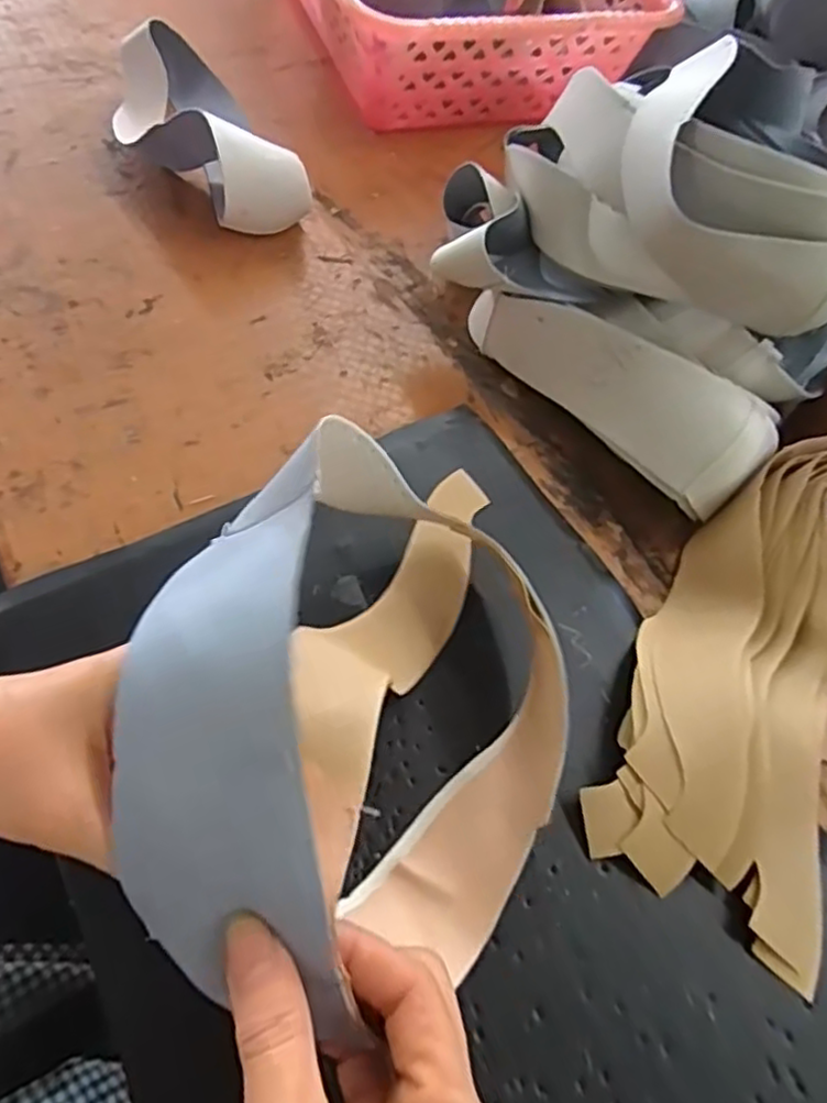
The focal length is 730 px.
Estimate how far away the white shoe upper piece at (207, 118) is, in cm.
60.9
